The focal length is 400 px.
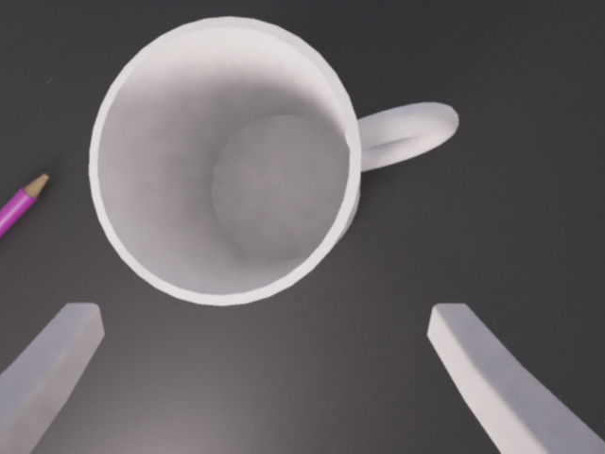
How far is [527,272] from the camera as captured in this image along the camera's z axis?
211 millimetres

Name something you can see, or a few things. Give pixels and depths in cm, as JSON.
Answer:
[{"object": "mug", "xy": [238, 159], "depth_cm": 22.6}, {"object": "marker", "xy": [6, 218], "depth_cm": 24.2}]

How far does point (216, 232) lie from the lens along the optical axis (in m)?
0.21

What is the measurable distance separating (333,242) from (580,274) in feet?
0.52

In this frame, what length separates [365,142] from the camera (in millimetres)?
129

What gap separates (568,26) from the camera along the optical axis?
20.6 centimetres

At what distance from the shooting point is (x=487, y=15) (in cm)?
21.1

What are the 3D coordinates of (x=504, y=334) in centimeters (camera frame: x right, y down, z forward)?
(10.1, 5.4, 21.3)

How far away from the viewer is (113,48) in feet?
0.79

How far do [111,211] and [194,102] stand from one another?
6.3cm

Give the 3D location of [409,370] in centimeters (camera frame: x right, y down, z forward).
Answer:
(5.6, 7.7, 22.0)

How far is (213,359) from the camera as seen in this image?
0.23m

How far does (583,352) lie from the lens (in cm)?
20.9

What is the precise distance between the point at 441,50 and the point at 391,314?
140 mm

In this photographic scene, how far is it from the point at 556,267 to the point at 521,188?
0.04m
